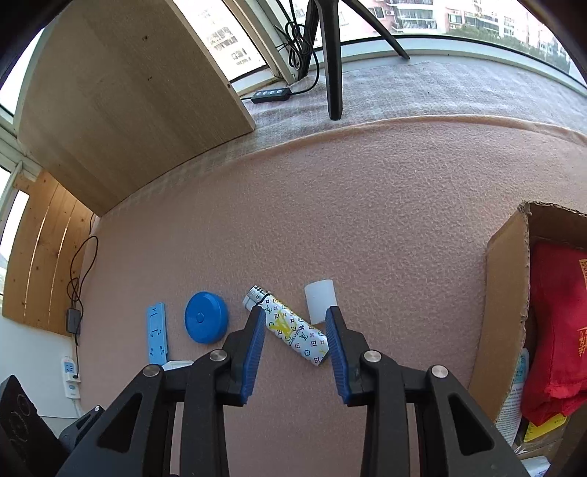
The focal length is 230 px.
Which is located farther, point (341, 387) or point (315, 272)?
point (315, 272)

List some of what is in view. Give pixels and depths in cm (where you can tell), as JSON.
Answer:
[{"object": "small white cap", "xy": [321, 300], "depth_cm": 15.8}, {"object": "tripod", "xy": [332, 59]}, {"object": "patterned white lighter", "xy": [289, 327], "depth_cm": 16.1}, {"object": "cardboard box", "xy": [507, 304]}, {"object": "red bag", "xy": [557, 323]}, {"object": "blue phone stand", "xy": [157, 333], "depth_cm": 22.2}]

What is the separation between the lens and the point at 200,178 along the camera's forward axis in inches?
11.12

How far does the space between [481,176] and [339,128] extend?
150 mm

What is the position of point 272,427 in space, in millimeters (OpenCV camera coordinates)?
(-19, 144, 149)

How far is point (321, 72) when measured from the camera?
26.4cm

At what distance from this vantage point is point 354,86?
0.23 meters

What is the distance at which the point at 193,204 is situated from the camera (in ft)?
0.88

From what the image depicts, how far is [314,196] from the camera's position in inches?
7.85

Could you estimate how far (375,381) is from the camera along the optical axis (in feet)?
0.22

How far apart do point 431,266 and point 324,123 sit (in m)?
0.19

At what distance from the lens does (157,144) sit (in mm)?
283

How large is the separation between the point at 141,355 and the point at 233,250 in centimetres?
20.6

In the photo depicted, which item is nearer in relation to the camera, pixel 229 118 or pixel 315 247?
pixel 315 247

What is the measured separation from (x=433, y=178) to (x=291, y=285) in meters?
0.15

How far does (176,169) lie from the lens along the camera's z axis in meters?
0.33

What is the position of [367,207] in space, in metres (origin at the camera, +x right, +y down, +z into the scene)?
(0.060, -0.038, 0.176)

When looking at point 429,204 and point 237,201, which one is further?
point 237,201
